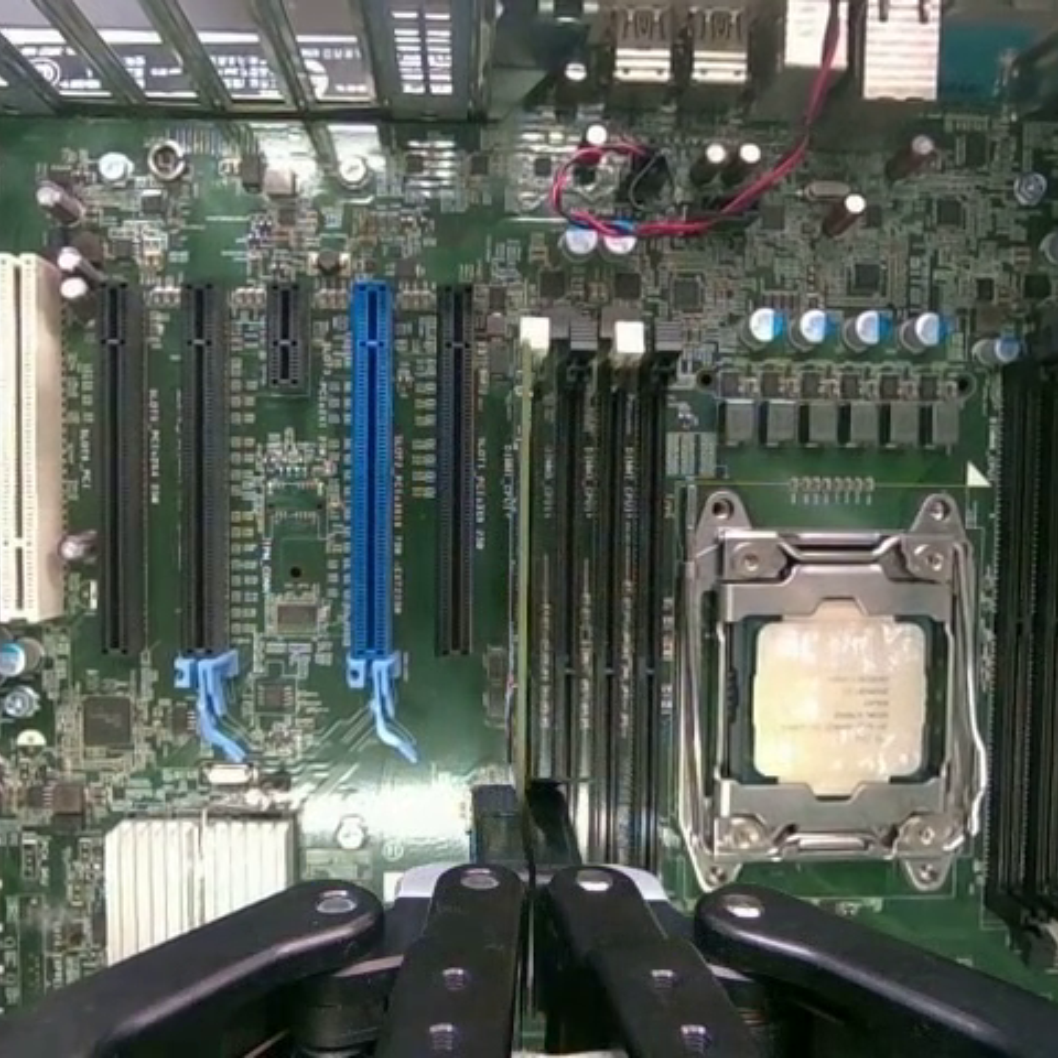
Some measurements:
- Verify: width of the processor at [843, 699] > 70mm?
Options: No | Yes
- No
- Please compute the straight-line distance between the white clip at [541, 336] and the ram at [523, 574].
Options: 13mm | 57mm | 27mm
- 57mm
